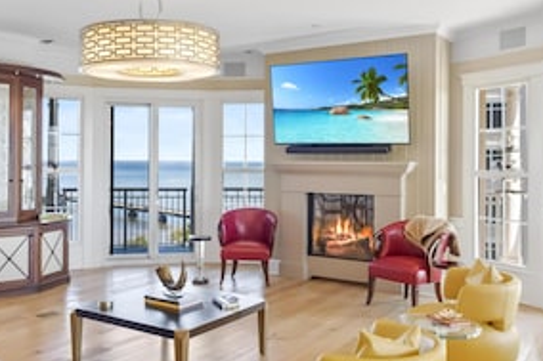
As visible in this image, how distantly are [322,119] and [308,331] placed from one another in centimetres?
259

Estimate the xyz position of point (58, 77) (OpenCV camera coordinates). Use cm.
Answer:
(-244, -118, 638)

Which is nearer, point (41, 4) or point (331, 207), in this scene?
point (41, 4)

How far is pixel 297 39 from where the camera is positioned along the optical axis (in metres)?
6.69

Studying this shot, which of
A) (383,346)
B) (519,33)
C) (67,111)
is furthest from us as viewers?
(67,111)

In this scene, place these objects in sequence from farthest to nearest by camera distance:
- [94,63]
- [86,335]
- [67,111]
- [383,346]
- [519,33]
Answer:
[67,111], [519,33], [86,335], [94,63], [383,346]

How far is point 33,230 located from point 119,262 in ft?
5.69

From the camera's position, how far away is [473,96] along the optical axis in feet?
21.1

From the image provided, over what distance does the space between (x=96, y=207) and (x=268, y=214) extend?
88.8 inches

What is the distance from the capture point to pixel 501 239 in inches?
246

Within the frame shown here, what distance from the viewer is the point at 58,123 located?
6965 millimetres

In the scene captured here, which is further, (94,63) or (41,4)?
(41,4)

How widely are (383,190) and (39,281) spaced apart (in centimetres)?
378

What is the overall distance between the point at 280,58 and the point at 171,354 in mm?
3898

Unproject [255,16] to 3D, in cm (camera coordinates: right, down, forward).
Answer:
(-17, -158, 557)

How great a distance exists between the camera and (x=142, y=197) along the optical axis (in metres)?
7.71

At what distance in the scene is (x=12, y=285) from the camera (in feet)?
18.9

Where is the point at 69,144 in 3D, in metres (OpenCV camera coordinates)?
(-2.55, -0.46, 7.09)

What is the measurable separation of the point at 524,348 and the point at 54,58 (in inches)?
223

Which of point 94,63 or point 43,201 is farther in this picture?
point 43,201

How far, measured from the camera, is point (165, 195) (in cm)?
771

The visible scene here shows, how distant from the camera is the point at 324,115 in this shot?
6589 mm

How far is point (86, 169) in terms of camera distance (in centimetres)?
718
